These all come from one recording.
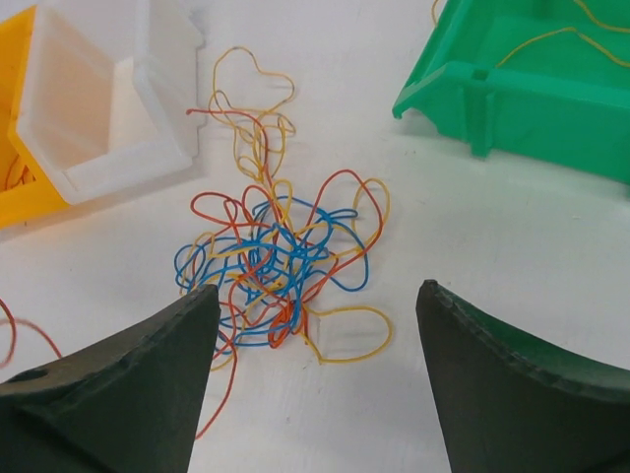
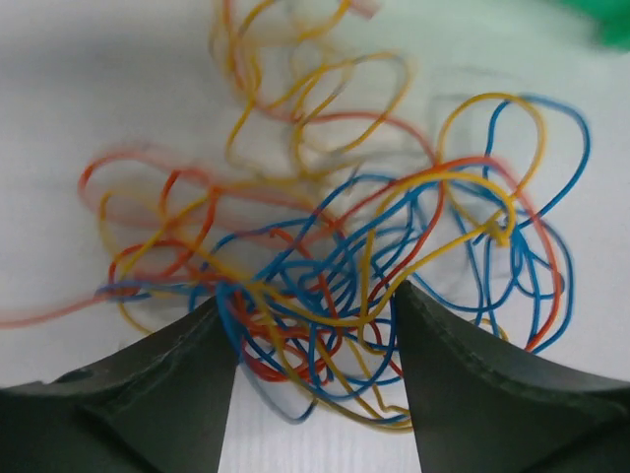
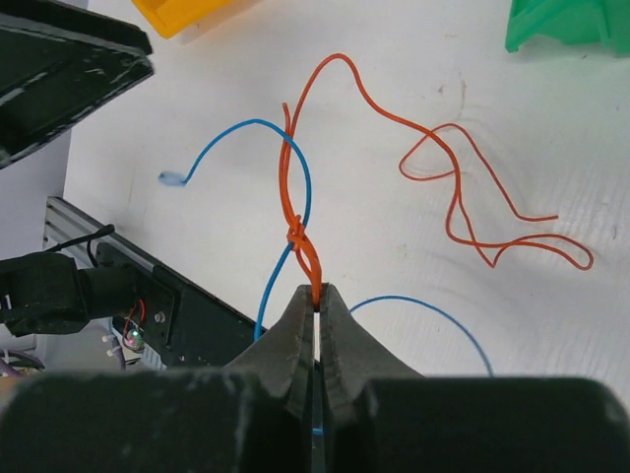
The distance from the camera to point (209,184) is 45 cm.
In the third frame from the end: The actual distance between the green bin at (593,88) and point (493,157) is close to 9 cm.
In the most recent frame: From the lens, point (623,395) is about 23 cm away.
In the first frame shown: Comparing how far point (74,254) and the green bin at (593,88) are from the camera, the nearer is the green bin at (593,88).
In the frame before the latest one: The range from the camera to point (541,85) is 16 cm.
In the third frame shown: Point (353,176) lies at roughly 34 cm from the camera.
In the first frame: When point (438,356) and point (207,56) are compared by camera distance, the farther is point (207,56).
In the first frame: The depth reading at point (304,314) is 28 cm.
